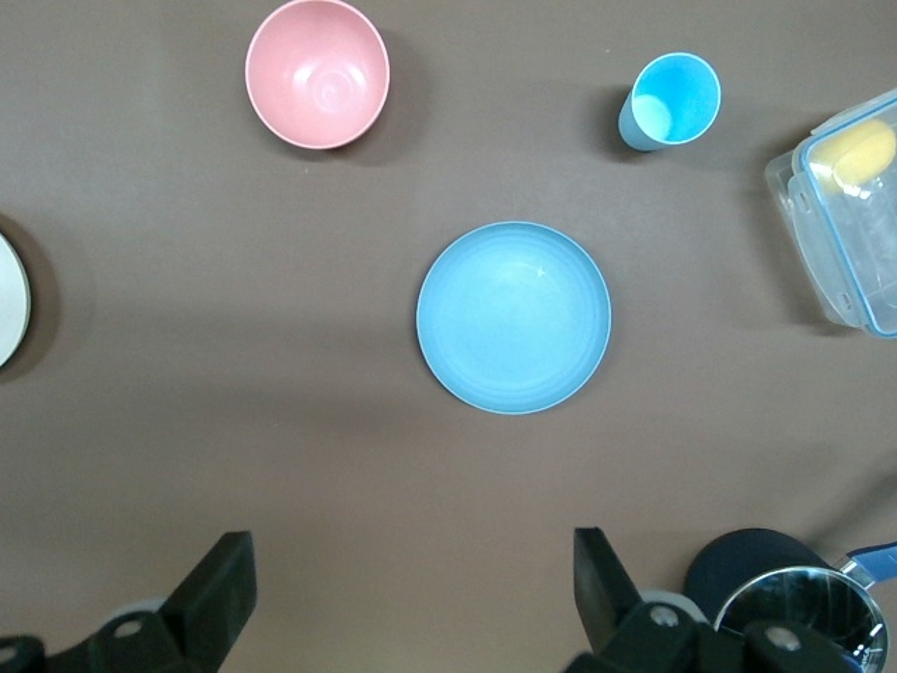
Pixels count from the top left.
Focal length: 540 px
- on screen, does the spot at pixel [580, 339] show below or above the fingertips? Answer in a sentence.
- The spot at pixel [580, 339] appears above the fingertips in the camera image.
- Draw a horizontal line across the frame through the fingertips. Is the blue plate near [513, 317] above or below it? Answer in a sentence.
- The blue plate near [513, 317] appears above the fingertips in the frame.
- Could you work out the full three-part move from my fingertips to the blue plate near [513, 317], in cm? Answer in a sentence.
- Head 8 centimeters right, 3 centimeters up and 42 centimeters forward.
